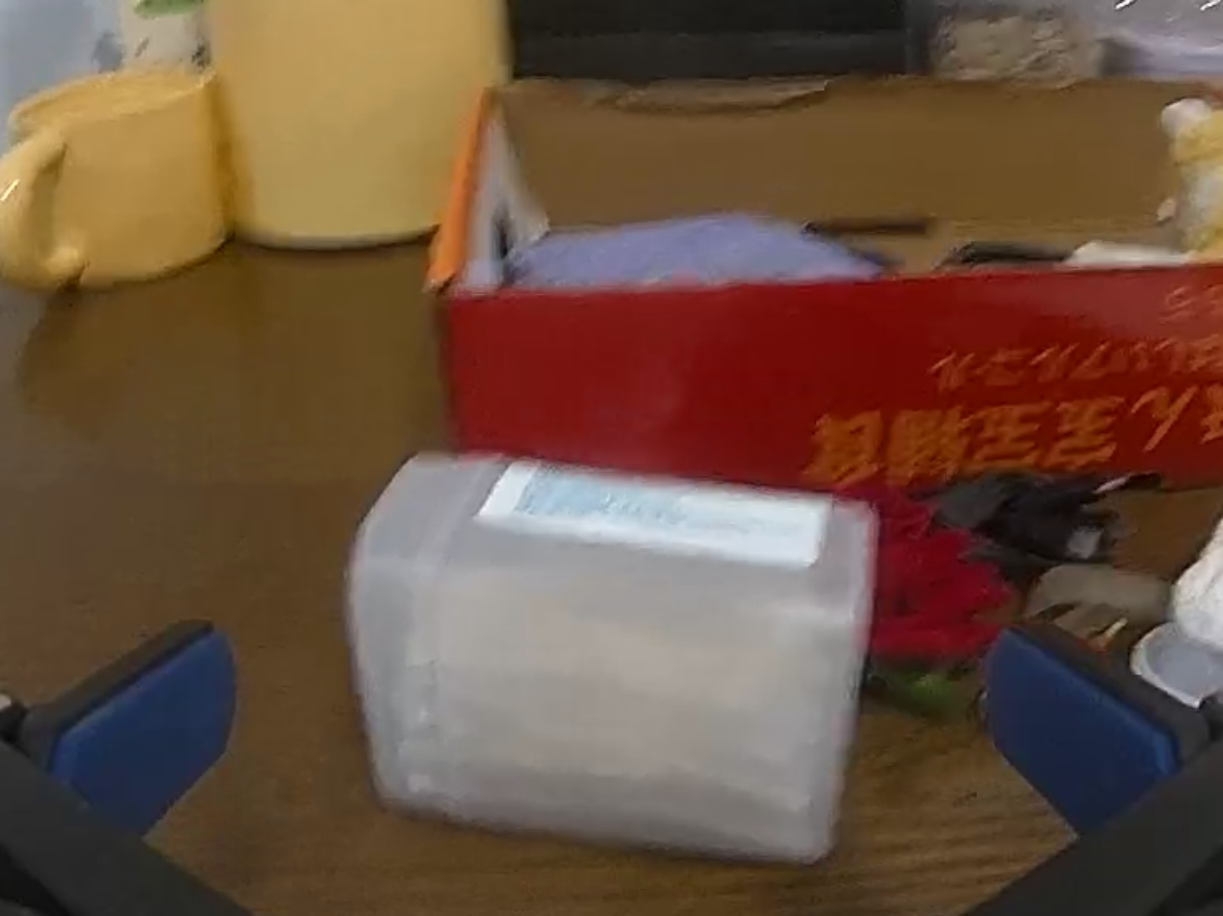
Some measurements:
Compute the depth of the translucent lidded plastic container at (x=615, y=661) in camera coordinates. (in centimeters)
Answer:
18.3
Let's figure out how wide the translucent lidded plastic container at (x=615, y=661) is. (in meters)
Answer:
0.085
